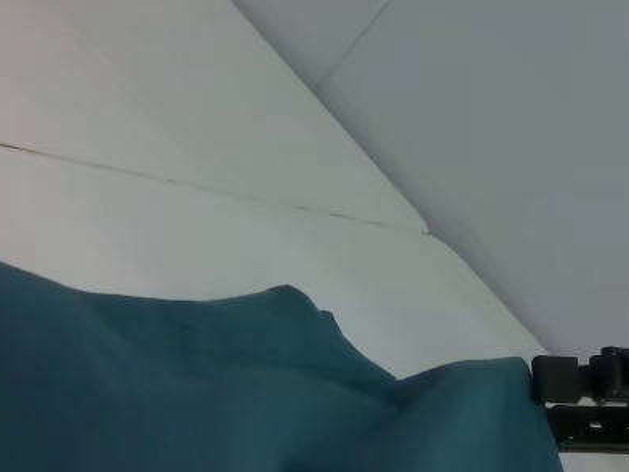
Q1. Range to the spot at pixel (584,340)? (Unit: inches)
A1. 30.9

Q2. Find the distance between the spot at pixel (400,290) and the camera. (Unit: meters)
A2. 0.650

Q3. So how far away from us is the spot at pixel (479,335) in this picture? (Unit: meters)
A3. 0.691

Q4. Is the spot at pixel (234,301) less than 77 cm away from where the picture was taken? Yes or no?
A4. yes

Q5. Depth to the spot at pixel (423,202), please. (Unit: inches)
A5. 34.1

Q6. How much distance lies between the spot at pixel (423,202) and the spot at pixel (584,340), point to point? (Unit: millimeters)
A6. 186

